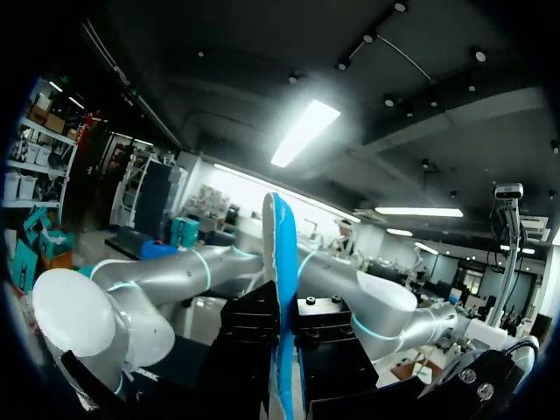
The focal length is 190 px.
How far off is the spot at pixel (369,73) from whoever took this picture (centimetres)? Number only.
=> 152.9
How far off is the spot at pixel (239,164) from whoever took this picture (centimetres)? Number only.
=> 596.6
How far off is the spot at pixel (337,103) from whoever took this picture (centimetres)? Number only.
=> 234.9
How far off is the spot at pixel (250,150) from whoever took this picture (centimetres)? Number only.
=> 577.8
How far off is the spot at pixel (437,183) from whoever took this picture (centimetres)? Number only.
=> 312.3
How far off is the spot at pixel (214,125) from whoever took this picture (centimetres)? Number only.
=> 456.9
